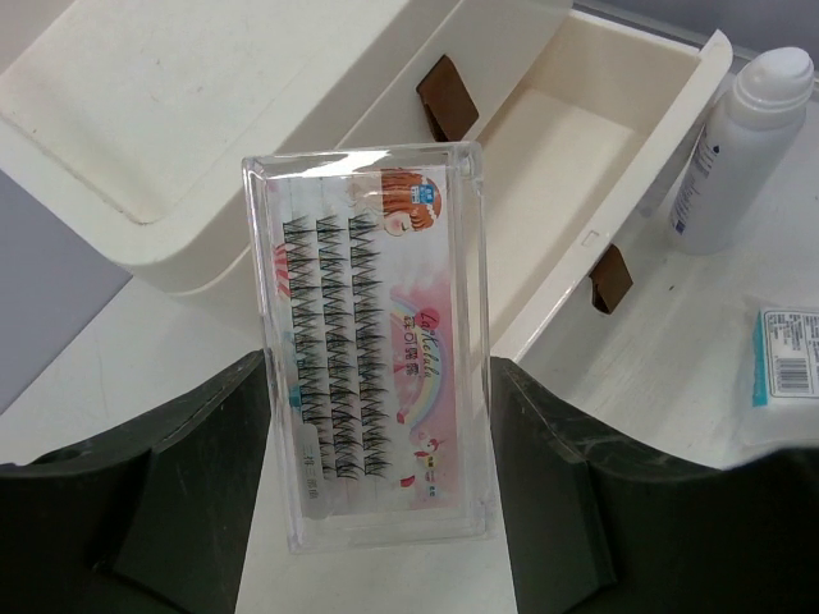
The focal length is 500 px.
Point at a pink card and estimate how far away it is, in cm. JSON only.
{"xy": [371, 346], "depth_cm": 14.2}
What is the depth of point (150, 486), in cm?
7.6
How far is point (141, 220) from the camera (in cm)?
17.2
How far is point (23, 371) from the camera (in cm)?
47.3
